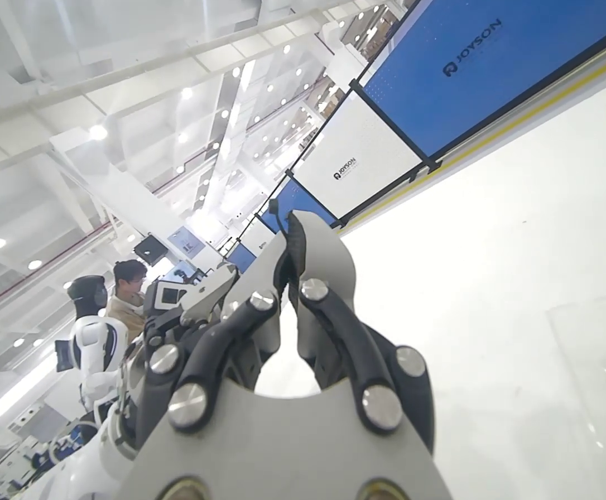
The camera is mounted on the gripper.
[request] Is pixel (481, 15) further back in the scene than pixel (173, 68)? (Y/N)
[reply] N
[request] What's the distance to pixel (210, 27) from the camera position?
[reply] 4.41 m from the camera.
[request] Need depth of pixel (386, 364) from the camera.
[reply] Roughly 0.07 m.
